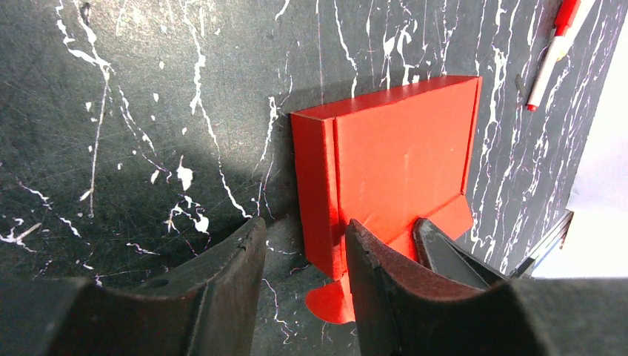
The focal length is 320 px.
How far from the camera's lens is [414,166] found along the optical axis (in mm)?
175

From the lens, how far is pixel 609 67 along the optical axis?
1.678 ft

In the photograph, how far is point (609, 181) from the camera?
1.872ft

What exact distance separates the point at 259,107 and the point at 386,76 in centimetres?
8.2

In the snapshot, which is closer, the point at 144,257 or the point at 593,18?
the point at 144,257

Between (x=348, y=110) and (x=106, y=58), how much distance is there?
0.293ft

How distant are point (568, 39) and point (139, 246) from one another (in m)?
0.406

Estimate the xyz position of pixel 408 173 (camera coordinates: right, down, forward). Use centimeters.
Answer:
(5.4, -0.4, 17.3)

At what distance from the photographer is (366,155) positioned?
14.7 cm

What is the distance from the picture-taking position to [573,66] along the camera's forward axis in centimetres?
38.2

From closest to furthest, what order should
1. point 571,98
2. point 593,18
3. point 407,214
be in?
point 407,214, point 593,18, point 571,98

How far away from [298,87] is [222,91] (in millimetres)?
36

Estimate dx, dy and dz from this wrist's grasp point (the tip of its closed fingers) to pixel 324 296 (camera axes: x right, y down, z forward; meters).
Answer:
(0.011, 0.042, 0.016)

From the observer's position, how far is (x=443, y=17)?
0.635 feet

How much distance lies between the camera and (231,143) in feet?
0.425

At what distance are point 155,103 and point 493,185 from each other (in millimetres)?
330

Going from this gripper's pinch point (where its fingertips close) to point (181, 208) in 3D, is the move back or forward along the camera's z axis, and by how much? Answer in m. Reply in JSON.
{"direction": "back", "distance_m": 0.025}

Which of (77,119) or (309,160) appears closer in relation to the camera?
(77,119)

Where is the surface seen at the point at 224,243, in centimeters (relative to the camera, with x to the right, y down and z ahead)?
(-2.8, 2.0, 10.5)

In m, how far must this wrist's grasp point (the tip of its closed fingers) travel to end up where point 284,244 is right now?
0.023

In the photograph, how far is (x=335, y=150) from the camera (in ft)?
0.443

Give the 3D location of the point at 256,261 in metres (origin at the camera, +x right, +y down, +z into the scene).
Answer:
(-0.020, 0.031, 0.125)

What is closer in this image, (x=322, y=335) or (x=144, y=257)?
(x=144, y=257)

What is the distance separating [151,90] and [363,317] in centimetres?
10.0

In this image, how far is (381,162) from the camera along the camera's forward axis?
15.5 centimetres

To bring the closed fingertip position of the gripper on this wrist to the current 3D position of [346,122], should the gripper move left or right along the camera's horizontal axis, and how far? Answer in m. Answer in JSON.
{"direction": "right", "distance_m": 0.018}

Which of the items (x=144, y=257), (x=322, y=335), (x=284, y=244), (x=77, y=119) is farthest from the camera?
(x=322, y=335)
